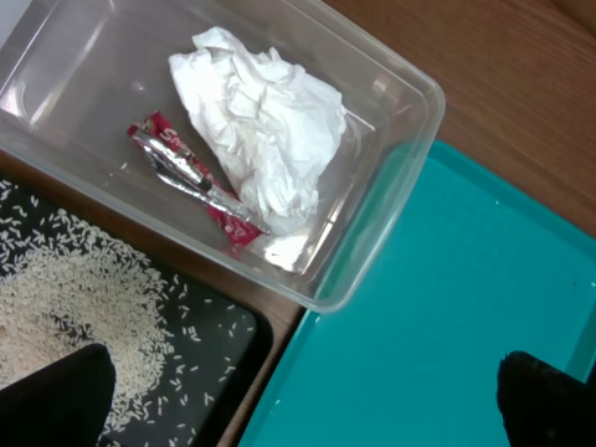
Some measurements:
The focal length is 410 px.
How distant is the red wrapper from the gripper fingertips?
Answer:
25.3 centimetres
